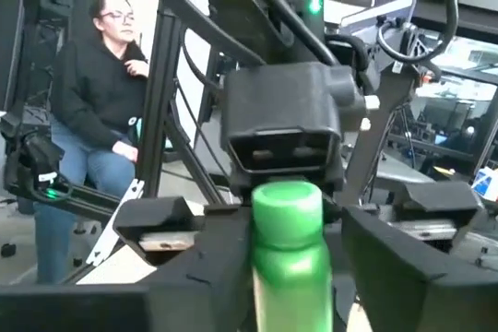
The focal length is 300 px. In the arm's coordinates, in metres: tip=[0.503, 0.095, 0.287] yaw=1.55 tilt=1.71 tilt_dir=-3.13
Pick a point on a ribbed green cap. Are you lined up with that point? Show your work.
Ribbed green cap: pixel (287, 203)
Where the gripper would land if it went straight down: (302, 216)
Error right in the image ~ -0.009 m
Error up in the image ~ -0.016 m (measured parallel to the ground, though from here the point appears above the landing spot)
Image right, in the arm's axes = (cos(yaw), sin(yaw)) = (cos(1.55), sin(1.55)) = (0.021, 1.000)
Image up, in the arm's axes = (-sin(yaw), cos(yaw)) = (-1.000, 0.021)
Move = error right * image right + error up * image up = -0.009 * (0.021, 1.000) + (-0.016) * (-1.000, 0.021) = (0.016, -0.009) m
Goal = tip + move = (0.503, 0.095) + (0.016, -0.009) = (0.519, 0.086) m
Length of the move = sqrt(0.016**2 + (-0.009)**2) = 0.018 m
Lined up (within 0.02 m)? 0.018 < 0.02, so yes
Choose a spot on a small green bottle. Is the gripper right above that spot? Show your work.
Small green bottle: pixel (290, 252)
Where the gripper would land if it went straight down: (302, 216)
Error right in the image ~ -0.004 m
Error up in the image ~ -0.017 m
Image right, in the arm's axes = (cos(yaw), sin(yaw)) = (cos(1.55), sin(1.55)) = (0.021, 1.000)
Image up, in the arm's axes = (-sin(yaw), cos(yaw)) = (-1.000, 0.021)
Move = error right * image right + error up * image up = -0.004 * (0.021, 1.000) + (-0.017) * (-1.000, 0.021) = (0.017, -0.004) m
Goal = tip + move = (0.503, 0.095) + (0.017, -0.004) = (0.520, 0.091) m
Length of the move = sqrt(0.017**2 + (-0.004)**2) = 0.017 m
Lined up (within 0.02 m)? 0.017 < 0.02, so yes
